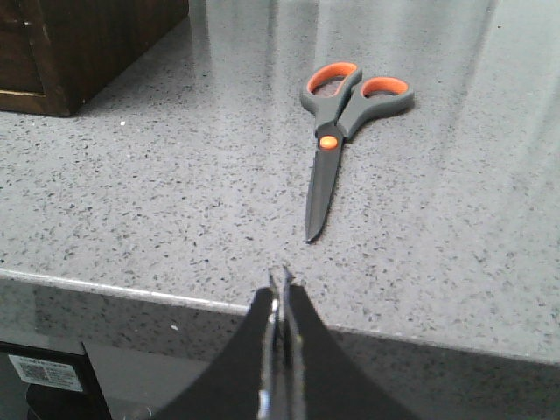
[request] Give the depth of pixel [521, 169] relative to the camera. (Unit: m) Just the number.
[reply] 0.256
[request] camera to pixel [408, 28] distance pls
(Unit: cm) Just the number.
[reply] 47.5
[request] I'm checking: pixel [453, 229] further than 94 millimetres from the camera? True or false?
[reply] True
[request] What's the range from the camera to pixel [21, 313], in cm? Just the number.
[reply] 18.8
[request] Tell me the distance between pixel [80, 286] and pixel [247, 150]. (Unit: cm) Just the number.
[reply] 12.2
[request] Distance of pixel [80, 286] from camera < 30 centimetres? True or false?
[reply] True
